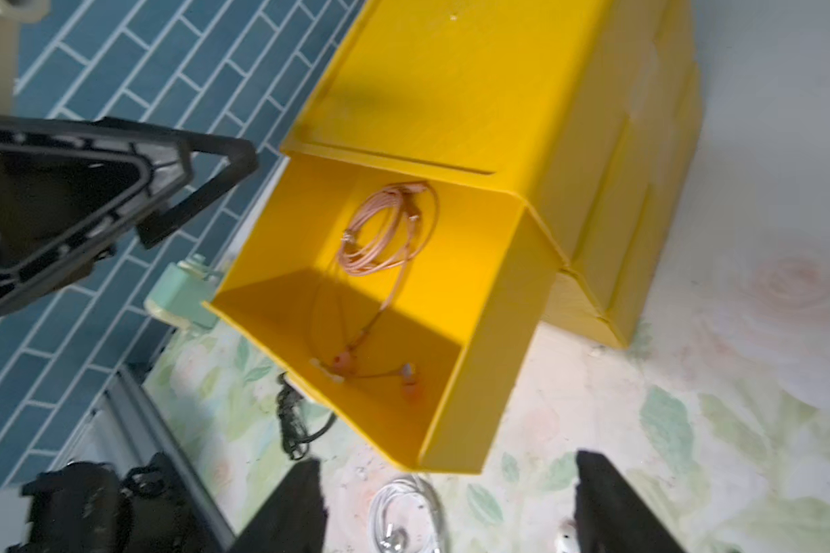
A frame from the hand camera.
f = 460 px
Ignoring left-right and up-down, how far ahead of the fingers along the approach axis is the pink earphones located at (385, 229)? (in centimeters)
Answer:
21.7 cm
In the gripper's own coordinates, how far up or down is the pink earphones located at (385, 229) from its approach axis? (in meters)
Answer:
down 0.063 m
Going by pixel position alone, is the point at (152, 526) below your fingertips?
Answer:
yes
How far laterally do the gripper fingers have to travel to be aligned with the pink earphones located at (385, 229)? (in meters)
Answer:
left 0.038 m
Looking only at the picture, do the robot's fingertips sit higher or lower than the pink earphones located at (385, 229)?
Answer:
lower
